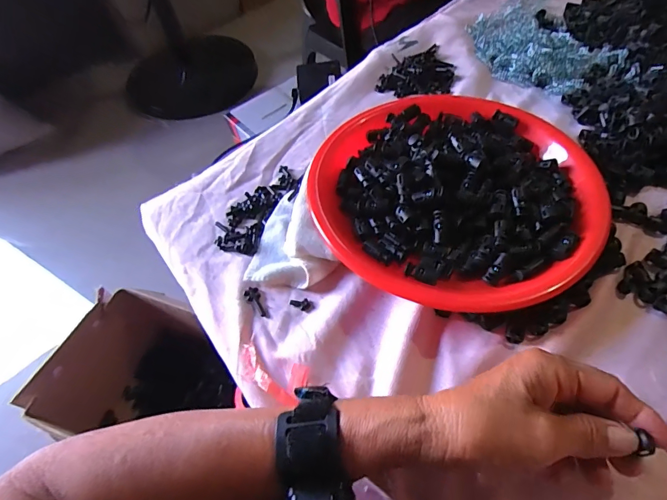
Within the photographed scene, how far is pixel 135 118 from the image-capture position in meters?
1.409

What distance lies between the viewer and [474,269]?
32.1 centimetres

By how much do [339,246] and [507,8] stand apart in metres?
0.457

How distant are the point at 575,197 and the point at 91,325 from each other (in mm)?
769

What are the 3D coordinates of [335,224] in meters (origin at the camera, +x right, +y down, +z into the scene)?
(0.003, -0.022, 0.354)

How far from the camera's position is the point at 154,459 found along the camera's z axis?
238 mm

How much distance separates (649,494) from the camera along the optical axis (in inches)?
9.45

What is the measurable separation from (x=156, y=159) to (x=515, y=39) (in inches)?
46.83

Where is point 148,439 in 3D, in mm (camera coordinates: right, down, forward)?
(-103, 108, 246)

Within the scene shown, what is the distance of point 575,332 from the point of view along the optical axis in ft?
0.989

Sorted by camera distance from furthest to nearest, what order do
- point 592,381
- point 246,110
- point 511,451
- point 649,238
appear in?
point 246,110 > point 649,238 > point 592,381 > point 511,451

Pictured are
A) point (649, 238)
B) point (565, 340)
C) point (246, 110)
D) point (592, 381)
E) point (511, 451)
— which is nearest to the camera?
point (511, 451)

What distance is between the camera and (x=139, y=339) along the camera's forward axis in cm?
82.0

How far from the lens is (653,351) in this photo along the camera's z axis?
29.1 cm

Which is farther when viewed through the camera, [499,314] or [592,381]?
[499,314]

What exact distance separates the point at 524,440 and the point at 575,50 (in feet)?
1.562

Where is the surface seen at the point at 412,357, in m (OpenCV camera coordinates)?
(0.062, 0.082, 0.311)

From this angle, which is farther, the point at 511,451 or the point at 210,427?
the point at 210,427

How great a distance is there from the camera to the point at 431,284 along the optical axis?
32.2cm

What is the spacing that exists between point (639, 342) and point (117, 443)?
14.26 inches

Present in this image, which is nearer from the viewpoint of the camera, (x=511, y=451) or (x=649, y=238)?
(x=511, y=451)

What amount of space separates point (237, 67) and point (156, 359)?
938mm

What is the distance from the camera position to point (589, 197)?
34.3 cm
